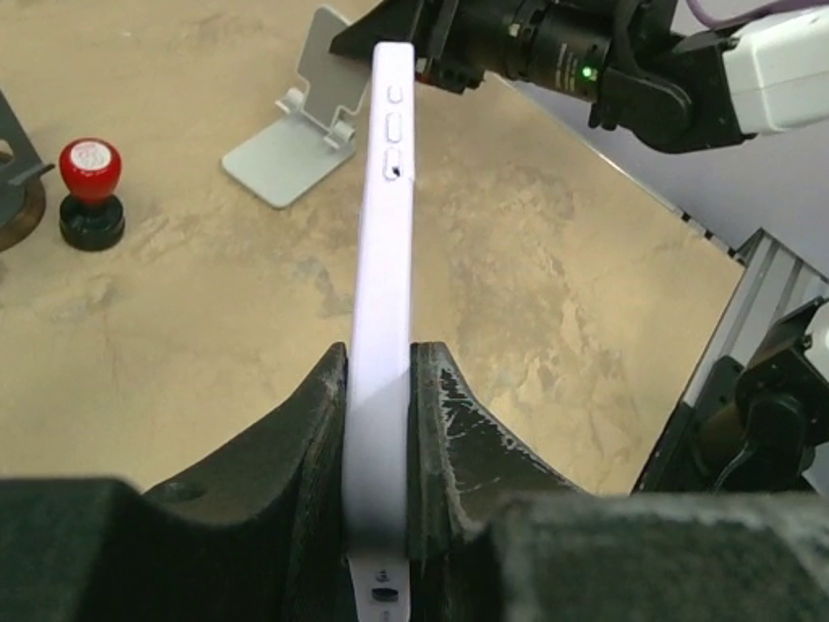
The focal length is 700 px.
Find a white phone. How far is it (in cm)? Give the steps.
Pixel: (379, 339)
Opposite edges: (353, 331), (409, 332)
Apparent size = √((409 - 353)² + (332 - 331)²) = 56 px
Physical size ≈ 1.1 cm
Distance = focal length × physical size / apparent size = 700 × 1.1 / 56 = 13.8 cm
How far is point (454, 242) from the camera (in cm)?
58.7
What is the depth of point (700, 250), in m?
0.692
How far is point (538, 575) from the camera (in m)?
0.031
